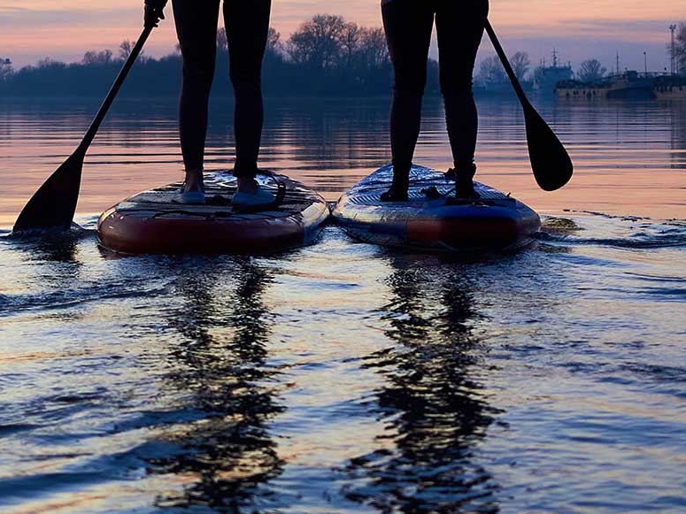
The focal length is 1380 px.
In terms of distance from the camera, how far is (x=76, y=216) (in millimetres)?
10938

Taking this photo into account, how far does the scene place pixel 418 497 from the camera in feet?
8.82

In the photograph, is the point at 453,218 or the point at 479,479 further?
the point at 453,218

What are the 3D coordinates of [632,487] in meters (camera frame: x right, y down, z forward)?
(0.57, 0.46, 2.75)

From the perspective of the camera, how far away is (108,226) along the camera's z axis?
7.36 m

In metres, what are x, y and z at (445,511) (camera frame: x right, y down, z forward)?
(0.19, 0.48, 2.60)

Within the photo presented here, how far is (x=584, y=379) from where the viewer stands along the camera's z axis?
3843 millimetres

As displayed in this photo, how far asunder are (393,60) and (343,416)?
508cm

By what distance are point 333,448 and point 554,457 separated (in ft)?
1.59

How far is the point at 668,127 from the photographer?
37.8 metres

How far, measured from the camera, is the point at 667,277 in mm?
6082

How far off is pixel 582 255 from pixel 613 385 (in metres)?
3.26

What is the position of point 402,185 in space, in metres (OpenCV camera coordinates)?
(0.35, -0.42, 8.06)

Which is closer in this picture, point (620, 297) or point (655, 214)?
point (620, 297)

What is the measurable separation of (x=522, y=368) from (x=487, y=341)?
1.55ft

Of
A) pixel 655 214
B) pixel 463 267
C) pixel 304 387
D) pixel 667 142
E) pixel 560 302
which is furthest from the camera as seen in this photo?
pixel 667 142

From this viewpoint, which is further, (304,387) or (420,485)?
(304,387)

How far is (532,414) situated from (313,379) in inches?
28.5

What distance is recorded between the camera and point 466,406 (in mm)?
3489

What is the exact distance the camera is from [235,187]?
7.85 metres

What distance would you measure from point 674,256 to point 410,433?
4.04 metres

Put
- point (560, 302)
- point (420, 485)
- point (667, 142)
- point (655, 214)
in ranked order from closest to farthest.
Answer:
point (420, 485)
point (560, 302)
point (655, 214)
point (667, 142)

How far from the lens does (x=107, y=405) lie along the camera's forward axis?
3503 millimetres
